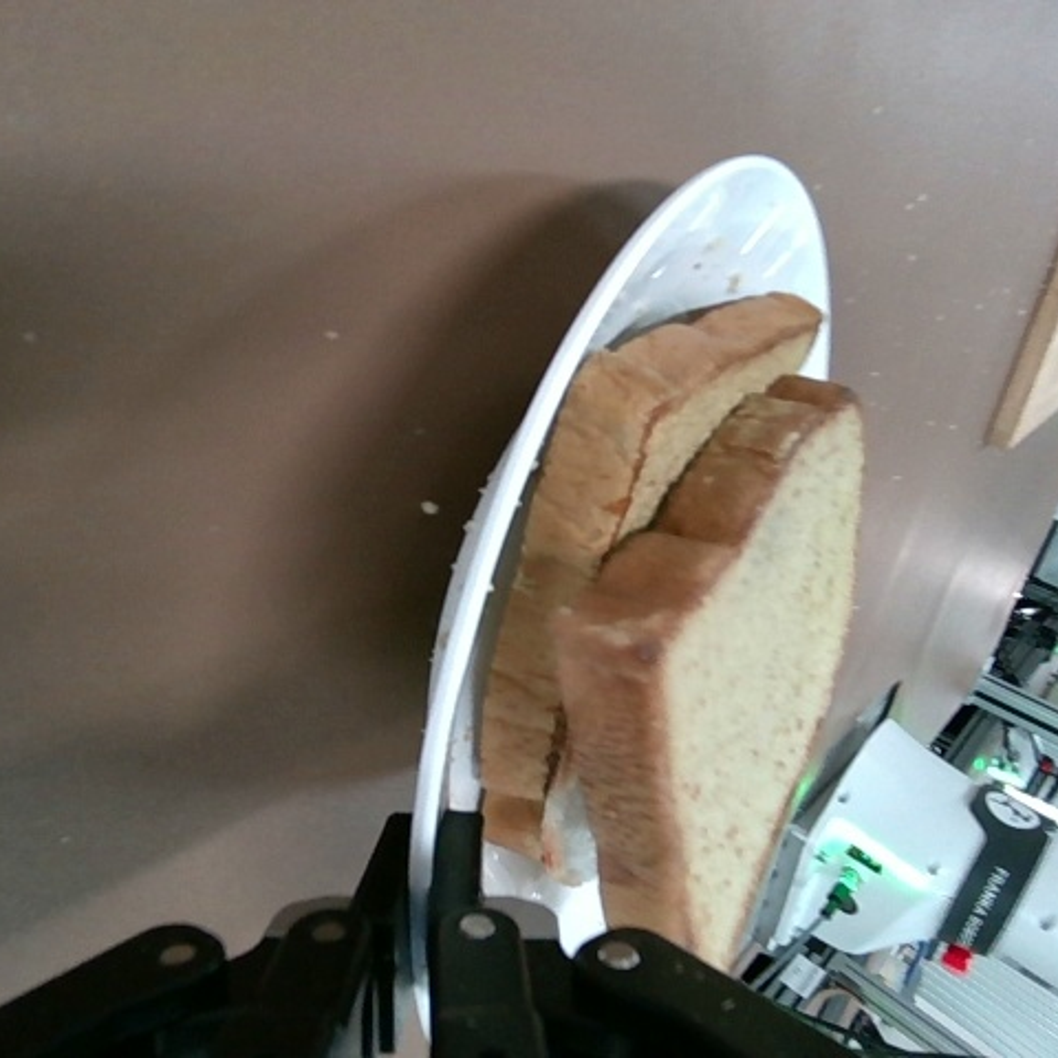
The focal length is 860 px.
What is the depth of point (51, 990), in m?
0.103
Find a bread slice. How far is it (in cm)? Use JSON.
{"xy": [702, 649], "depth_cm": 17.4}
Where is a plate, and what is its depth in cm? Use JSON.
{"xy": [735, 232], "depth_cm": 19.8}
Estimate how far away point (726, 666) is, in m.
0.188
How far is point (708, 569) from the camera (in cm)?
17.4
